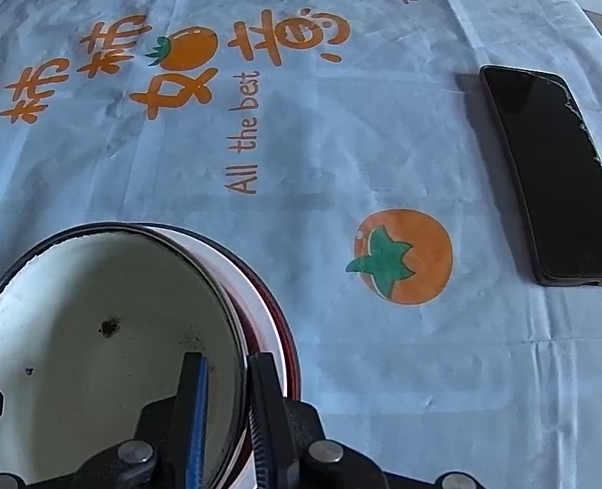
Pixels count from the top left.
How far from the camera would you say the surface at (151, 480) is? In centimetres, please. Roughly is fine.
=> 7 centimetres
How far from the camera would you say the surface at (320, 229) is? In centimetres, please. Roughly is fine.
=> 22 centimetres
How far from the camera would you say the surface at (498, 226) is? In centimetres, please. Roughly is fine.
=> 22 centimetres
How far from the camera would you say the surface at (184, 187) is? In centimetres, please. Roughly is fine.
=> 24 centimetres
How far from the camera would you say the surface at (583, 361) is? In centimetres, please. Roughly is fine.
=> 19 centimetres
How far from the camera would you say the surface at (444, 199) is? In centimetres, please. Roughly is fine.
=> 23 centimetres
